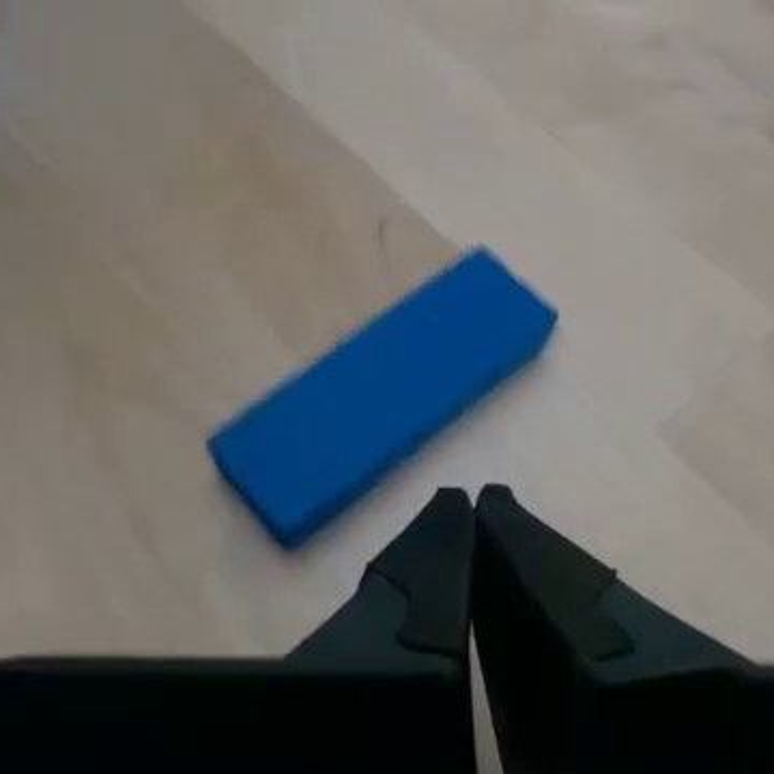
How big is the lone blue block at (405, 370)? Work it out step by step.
Real size ≈ 7.2 cm
Edge pixels: (244, 499), (519, 279)
Apparent size = √((519 − 244)² + (499 − 279)²) = 352 px
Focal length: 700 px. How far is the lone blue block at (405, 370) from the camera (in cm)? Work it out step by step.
Distance = focal length × real size ÷ apparent size = 700 × 7.2 ÷ 352 = 14.3 cm
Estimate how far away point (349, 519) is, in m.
0.14
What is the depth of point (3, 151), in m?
0.18
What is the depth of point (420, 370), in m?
0.14
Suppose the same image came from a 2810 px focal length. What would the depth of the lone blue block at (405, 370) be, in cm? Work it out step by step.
Distance = focal length × real size ÷ apparent size = 2810 × 7.2 ÷ 352 = 57.5 cm
